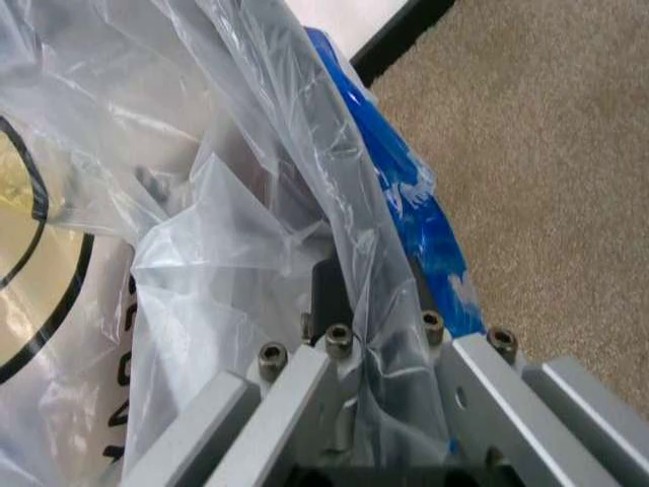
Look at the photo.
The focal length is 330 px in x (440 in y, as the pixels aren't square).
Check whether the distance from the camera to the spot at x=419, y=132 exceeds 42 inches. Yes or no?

no

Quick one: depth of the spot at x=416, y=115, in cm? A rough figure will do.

about 45 centimeters

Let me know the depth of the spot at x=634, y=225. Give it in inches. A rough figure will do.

about 12 inches

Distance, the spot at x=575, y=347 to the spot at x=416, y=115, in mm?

about 274 millimeters

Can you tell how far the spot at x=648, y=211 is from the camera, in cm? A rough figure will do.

about 30 centimeters

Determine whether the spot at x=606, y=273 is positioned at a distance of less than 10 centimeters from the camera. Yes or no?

no

